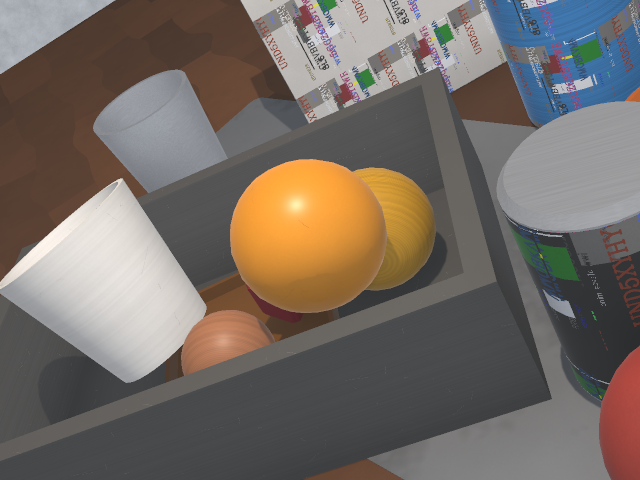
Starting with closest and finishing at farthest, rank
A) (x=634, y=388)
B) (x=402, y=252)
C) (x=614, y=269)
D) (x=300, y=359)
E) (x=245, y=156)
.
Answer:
(x=634, y=388)
(x=614, y=269)
(x=300, y=359)
(x=402, y=252)
(x=245, y=156)

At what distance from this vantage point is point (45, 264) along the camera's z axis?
418 mm

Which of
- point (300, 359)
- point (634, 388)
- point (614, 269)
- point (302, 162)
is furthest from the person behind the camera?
point (302, 162)

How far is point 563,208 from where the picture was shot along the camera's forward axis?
307 millimetres

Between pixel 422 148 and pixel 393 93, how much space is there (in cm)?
4.0

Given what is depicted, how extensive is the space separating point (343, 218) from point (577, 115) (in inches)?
4.29

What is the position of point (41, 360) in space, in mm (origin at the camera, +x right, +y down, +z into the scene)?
(-173, 75, 539)

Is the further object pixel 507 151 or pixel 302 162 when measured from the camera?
pixel 507 151

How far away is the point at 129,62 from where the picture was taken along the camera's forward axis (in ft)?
3.451

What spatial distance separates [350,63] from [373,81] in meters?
0.022

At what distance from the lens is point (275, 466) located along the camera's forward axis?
0.414 meters

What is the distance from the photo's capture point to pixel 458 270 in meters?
0.479

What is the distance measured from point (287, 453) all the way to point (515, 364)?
115 mm

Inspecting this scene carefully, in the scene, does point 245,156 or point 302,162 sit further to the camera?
point 245,156

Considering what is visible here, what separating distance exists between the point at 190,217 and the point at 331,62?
0.490 ft

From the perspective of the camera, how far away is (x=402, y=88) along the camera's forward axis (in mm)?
510

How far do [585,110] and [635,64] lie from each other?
0.571 feet

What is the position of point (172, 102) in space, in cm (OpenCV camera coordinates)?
(-9.4, -8.8, 55.6)

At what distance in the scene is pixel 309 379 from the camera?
14.95 inches

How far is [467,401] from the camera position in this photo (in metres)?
0.389

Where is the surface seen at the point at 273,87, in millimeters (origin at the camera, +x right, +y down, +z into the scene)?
(-42, -139, 795)

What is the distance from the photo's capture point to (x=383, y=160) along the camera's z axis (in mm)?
533

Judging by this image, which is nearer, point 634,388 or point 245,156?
point 634,388
